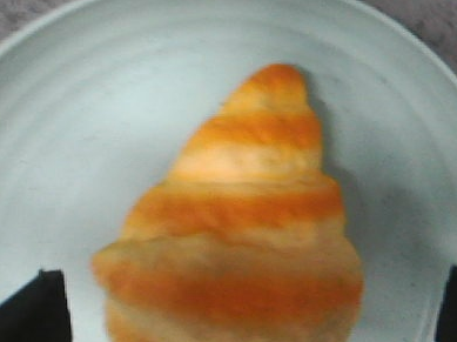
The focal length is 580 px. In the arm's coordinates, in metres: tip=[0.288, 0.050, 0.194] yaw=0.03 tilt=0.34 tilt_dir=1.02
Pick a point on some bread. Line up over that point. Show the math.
Bread: pixel (229, 274)
Going straight down, the gripper lands at: (237, 252)
Gap right in the picture ≈ -0.003 m
Gap up in the picture ≈ -0.006 m
Picture right, in the arm's axes = (cos(yaw), sin(yaw)) = (cos(0.03), sin(0.03)) = (1.000, 0.030)
Picture up, in the arm's axes = (-sin(yaw), cos(yaw)) = (-0.030, 1.000)
Move = gap right * picture right + gap up * picture up = -0.003 * (1.000, 0.030) + (-0.006) * (-0.030, 1.000) = (-0.003, -0.006) m
New position = tip + move = (0.288, 0.050) + (-0.003, -0.006) = (0.285, 0.044) m
Length of the move = sqrt((-0.003)^2 + (-0.006)^2) = 0.007 m
Lined up to begin with (within 0.02 m)? 0.007 < 0.02, so yes
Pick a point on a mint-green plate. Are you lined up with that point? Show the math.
Mint-green plate: pixel (35, 155)
Going straight down, the gripper lands at: (237, 252)
Gap right in the picture ≈ -0.060 m
Gap up in the picture ≈ 0.028 m
Picture right, in the arm's axes = (cos(yaw), sin(yaw)) = (cos(0.03), sin(0.03)) = (1.000, 0.030)
Picture up, in the arm's axes = (-sin(yaw), cos(yaw)) = (-0.030, 1.000)
Move = gap right * picture right + gap up * picture up = -0.060 * (1.000, 0.030) + 0.028 * (-0.030, 1.000) = (-0.061, 0.026) m
New position = tip + move = (0.288, 0.050) + (-0.061, 0.026) = (0.227, 0.076) m
Length of the move = sqrt((-0.061)^2 + 0.026^2) = 0.066 m
Lined up (within 0.02 m)? 0.066 >= 0.02, so no
